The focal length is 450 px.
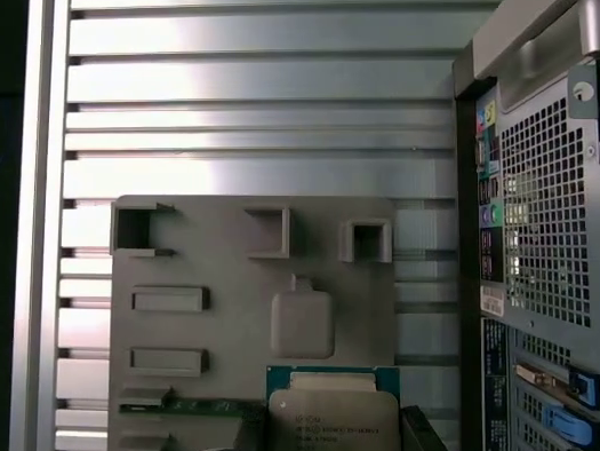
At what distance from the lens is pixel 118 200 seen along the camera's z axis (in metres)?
0.32

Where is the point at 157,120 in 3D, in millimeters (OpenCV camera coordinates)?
(-116, -85, 359)

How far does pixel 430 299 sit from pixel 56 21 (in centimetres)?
37.9

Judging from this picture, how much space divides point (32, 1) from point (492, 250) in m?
0.41

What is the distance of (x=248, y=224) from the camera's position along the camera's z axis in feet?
1.14

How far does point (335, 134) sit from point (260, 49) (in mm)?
92

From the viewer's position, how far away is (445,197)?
0.35m

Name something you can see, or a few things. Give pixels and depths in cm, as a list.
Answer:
- fixture plate (232, 278): 34.5 cm
- cpu (332, 427): 13.8 cm

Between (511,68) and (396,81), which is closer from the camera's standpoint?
(511,68)

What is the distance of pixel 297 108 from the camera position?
1.172 ft

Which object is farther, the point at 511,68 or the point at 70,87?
the point at 70,87

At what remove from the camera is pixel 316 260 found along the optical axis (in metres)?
0.35

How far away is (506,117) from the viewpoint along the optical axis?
28.8 centimetres

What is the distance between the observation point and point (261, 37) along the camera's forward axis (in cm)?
35.9

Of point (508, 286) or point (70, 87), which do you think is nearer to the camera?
point (508, 286)

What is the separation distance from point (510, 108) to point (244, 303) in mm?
226

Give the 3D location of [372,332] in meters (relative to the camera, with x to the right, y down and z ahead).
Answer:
(0.054, 0.080, 0.344)

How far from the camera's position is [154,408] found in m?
0.32
